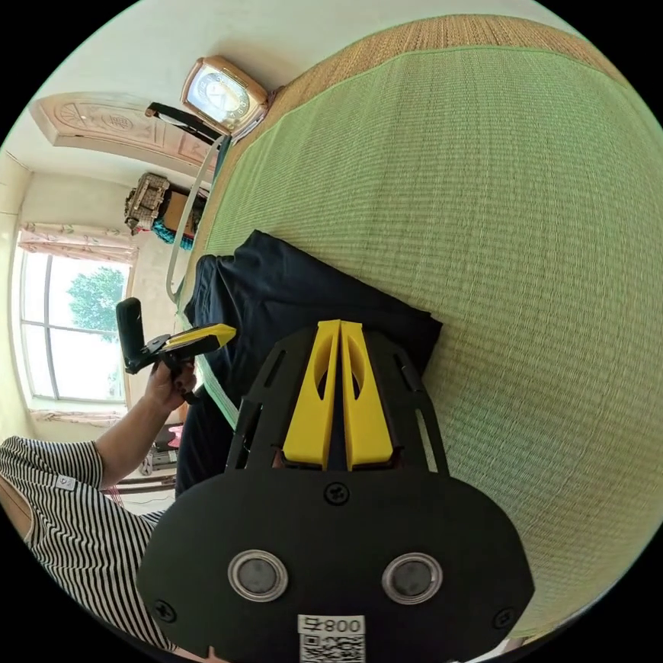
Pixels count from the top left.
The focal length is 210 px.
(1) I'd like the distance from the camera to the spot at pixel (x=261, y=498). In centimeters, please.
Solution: 4.3 centimeters
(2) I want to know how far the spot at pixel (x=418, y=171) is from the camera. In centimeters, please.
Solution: 17.1 centimeters
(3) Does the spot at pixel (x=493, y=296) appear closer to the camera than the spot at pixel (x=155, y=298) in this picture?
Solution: Yes
